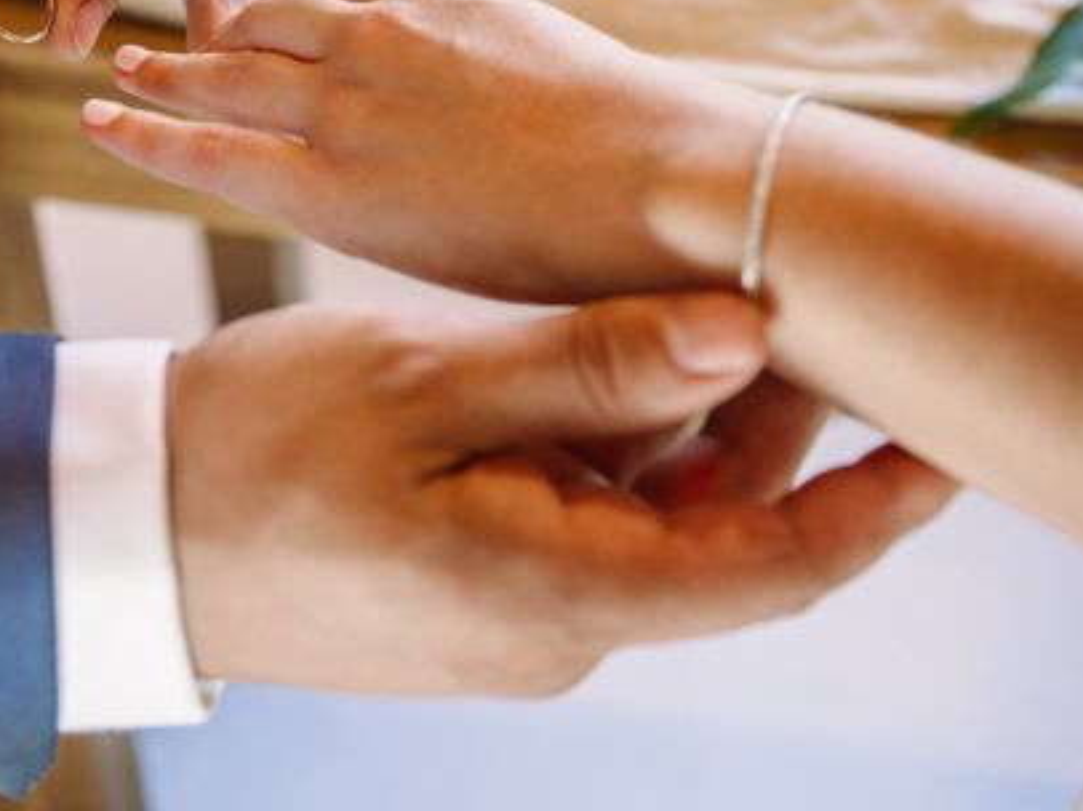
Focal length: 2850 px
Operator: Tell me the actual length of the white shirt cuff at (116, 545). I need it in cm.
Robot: 9.2
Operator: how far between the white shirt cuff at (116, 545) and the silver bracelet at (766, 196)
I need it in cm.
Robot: 17.3
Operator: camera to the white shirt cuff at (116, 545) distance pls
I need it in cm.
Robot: 66.4
